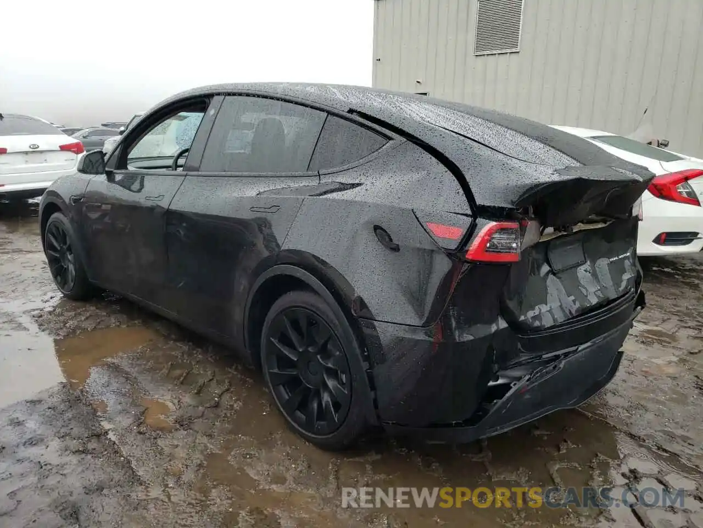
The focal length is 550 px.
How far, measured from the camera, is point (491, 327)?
197cm

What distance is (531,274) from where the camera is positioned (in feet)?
6.84

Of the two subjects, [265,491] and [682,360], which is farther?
[682,360]

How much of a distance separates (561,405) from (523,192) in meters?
0.92

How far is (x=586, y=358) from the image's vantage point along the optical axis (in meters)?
2.23

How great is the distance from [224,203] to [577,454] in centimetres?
204

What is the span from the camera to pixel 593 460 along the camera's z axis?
244 cm

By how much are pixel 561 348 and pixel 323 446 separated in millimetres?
1094

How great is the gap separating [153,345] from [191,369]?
19.4 inches

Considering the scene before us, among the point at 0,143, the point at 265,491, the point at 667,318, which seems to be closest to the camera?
the point at 265,491

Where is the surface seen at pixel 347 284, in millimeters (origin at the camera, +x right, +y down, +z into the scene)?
(-14, 78, 2129)

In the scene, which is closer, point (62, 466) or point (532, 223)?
point (532, 223)

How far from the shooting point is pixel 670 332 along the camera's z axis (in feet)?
12.9

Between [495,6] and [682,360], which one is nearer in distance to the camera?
[682,360]

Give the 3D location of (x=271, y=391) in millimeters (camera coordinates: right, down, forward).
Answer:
(-394, 626, 2688)

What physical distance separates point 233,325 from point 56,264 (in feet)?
8.08

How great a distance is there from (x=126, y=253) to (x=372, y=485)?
86.6 inches

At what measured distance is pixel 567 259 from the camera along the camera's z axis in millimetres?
2234

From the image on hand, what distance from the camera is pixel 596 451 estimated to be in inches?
98.4

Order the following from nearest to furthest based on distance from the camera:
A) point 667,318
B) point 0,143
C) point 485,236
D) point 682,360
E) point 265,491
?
point 485,236, point 265,491, point 682,360, point 667,318, point 0,143

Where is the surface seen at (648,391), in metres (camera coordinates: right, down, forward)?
(1.67, 0.71, 3.07)

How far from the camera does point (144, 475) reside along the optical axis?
2311 mm

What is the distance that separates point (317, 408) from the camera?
96.0 inches
